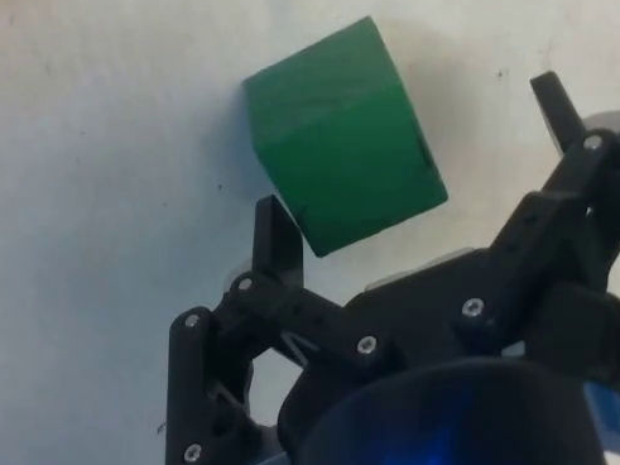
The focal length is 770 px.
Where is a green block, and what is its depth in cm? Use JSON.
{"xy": [341, 135], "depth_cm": 23.5}
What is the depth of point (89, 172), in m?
0.290
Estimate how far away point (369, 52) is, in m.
0.247
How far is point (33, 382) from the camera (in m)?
0.354
